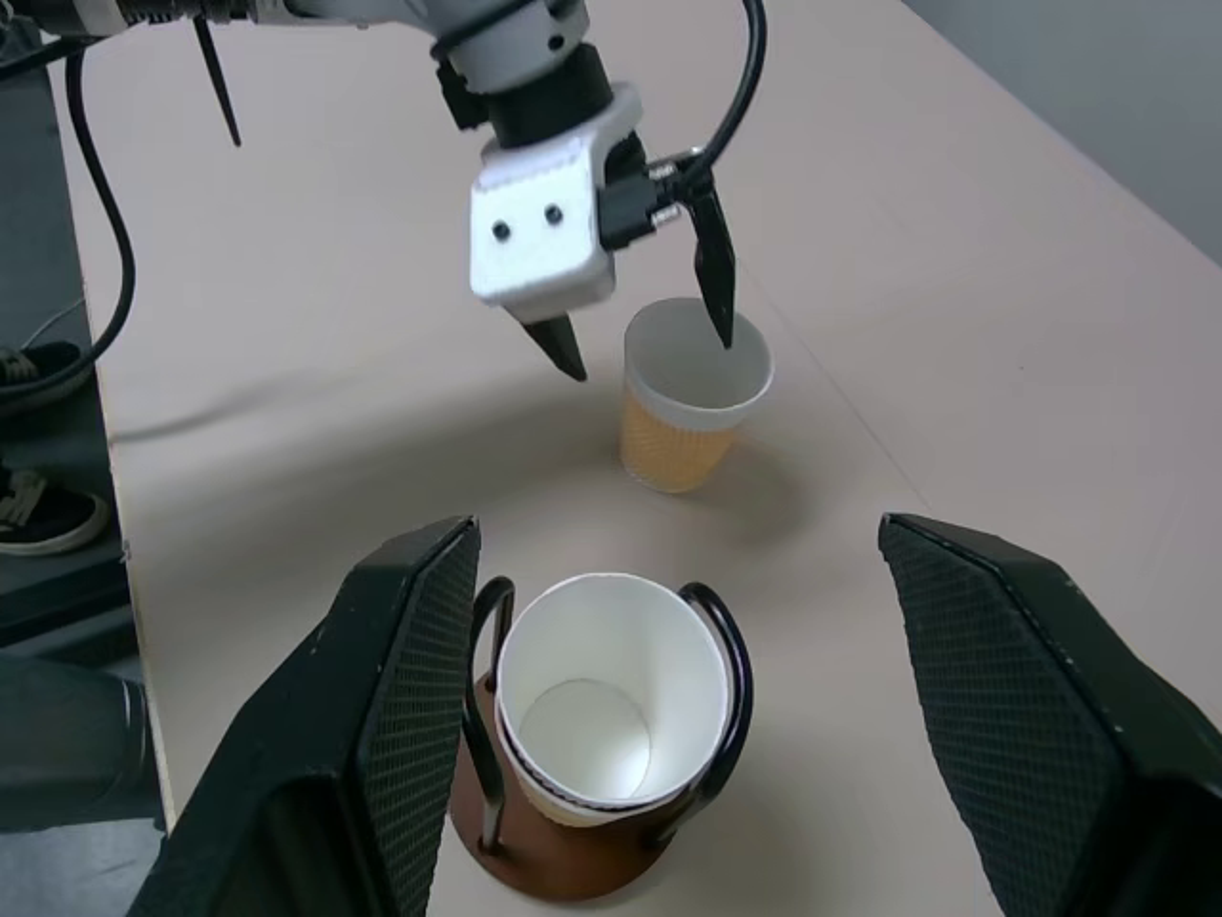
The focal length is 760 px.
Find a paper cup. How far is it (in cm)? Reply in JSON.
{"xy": [673, 440], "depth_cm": 36.6}
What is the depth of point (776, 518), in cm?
41.2
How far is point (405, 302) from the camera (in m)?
0.461
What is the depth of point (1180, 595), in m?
0.412
